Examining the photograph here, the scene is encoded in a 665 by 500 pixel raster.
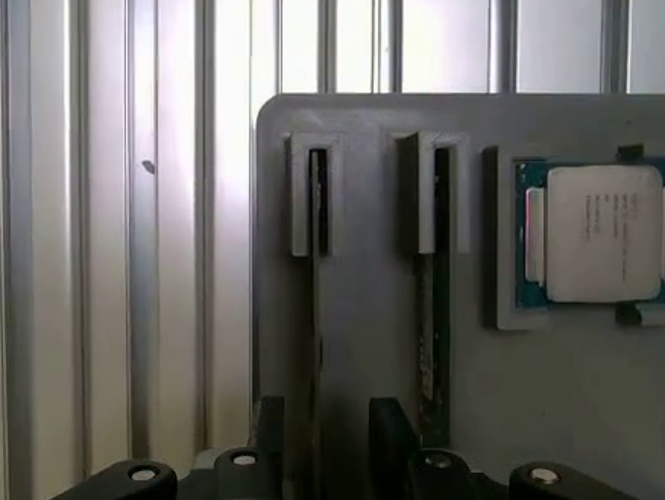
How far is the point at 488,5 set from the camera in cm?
20.3

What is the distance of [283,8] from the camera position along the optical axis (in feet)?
0.64

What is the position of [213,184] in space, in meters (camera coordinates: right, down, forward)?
(-0.039, -0.022, 0.195)

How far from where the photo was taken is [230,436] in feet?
0.66

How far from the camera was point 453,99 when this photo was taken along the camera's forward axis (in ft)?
0.65

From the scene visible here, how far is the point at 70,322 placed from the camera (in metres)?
0.19

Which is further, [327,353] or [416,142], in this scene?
[327,353]

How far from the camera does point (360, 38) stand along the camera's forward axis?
7.79 inches

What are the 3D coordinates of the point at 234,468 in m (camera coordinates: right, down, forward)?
(-0.017, 0.038, 0.105)

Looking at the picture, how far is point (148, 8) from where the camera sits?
0.19 meters

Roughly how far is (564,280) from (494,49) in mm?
81

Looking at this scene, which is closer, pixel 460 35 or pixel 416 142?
pixel 416 142

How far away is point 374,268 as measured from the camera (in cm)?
19.5

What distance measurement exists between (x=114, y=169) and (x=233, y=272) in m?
0.05

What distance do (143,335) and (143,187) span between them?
0.05 meters

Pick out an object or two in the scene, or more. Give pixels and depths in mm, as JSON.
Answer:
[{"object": "CPU", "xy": [598, 234], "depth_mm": 191}, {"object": "slatted aluminium counter", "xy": [70, 240], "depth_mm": 189}, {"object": "ram", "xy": [424, 319], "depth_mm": 192}, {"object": "grey parts holder", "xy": [375, 363], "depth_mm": 197}]

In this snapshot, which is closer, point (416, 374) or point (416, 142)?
point (416, 142)

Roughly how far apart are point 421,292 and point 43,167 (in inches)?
5.07
